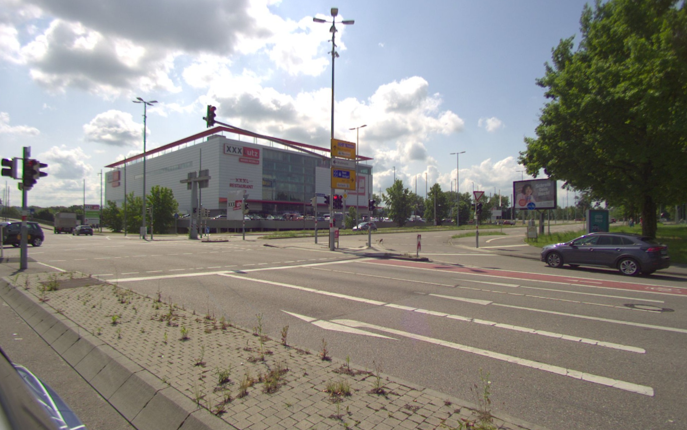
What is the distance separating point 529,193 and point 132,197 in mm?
67051

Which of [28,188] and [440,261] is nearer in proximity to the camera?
[28,188]

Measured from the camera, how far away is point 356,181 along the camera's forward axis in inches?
871

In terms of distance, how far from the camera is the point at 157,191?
5938cm

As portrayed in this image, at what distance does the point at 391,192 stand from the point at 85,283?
73.3 meters

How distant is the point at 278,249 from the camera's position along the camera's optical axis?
22.1m

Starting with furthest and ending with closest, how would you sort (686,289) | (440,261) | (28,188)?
(440,261)
(28,188)
(686,289)

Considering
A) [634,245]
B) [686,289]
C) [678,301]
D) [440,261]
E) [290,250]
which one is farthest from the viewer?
[290,250]

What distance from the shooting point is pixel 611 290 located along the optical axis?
9.34m

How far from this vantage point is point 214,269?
11.9 meters

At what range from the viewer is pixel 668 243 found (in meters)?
12.4

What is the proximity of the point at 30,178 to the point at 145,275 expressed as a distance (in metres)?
4.63

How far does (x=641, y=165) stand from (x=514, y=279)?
51.7 ft

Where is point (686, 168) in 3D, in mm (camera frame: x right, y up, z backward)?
(16304, 2155, -17678)

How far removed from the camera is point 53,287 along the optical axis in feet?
21.8

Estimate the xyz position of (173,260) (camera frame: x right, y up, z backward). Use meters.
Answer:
(-6.81, -1.76, -14.62)

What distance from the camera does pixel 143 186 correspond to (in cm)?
3861

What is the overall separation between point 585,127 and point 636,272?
41.5 feet

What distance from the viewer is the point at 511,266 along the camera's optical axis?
49.4ft

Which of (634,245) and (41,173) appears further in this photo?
(634,245)

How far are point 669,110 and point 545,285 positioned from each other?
14.7 metres

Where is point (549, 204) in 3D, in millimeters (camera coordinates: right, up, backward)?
(19014, 916, -34167)

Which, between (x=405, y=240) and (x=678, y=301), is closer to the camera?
(x=678, y=301)
